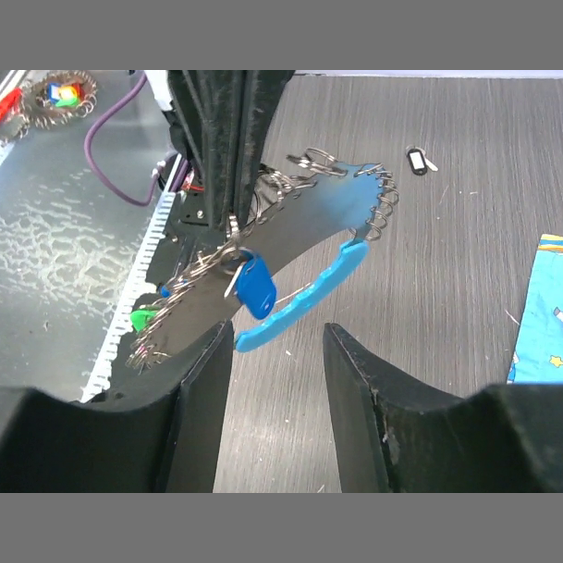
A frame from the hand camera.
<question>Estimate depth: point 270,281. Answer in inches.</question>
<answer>7.1 inches</answer>
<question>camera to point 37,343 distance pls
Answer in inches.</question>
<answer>19.4 inches</answer>
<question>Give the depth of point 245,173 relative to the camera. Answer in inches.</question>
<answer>5.7 inches</answer>
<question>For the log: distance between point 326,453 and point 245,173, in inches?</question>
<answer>13.5 inches</answer>
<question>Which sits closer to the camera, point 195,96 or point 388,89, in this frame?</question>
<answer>point 195,96</answer>
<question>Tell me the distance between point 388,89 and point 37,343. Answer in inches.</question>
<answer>26.7 inches</answer>
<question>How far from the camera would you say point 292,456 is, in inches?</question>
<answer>15.5 inches</answer>
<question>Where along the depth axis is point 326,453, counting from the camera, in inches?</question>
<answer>15.4 inches</answer>
